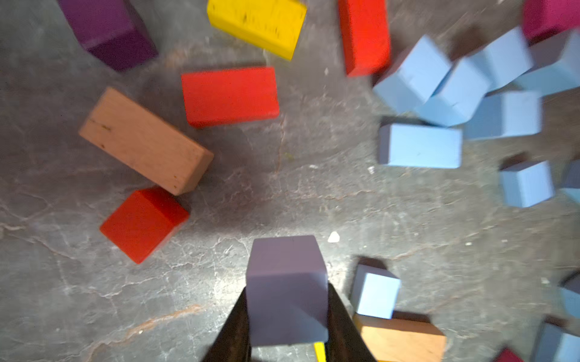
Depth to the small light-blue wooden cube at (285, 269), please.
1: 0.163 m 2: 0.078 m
2
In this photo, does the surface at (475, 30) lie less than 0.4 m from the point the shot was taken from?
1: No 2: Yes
2
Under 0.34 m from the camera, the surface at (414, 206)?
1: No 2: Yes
2
